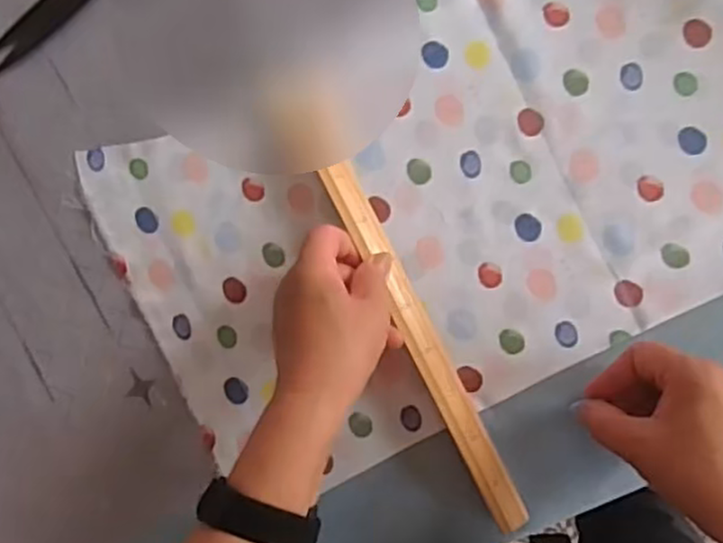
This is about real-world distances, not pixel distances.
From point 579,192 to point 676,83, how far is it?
0.096m

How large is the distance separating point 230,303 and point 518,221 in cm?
21.5

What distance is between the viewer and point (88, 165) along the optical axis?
0.543m

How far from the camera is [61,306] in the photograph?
0.539 metres

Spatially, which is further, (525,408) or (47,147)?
(47,147)

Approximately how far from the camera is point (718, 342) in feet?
1.556

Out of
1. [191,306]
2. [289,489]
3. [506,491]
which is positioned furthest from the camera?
[191,306]

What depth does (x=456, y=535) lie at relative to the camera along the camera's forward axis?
1.627 ft

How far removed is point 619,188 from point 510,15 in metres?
0.141

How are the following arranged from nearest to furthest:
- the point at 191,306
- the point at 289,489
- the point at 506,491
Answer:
1. the point at 289,489
2. the point at 506,491
3. the point at 191,306

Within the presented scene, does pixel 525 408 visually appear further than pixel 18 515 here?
No

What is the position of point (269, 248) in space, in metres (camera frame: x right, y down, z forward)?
(-0.067, -0.015, 0.521)

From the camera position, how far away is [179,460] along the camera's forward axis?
52.6cm

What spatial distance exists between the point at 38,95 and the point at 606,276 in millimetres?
440

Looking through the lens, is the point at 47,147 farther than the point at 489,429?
Yes

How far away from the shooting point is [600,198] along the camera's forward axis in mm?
491

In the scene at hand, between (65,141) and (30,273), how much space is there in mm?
103

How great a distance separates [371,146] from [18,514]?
39.1cm

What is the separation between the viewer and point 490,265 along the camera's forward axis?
0.499m

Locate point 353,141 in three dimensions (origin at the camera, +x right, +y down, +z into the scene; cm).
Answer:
(-0.6, -9.0, 51.4)

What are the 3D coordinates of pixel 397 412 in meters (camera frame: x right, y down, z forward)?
(0.026, 0.103, 0.503)

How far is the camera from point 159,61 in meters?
0.531

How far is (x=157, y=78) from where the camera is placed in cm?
53.1
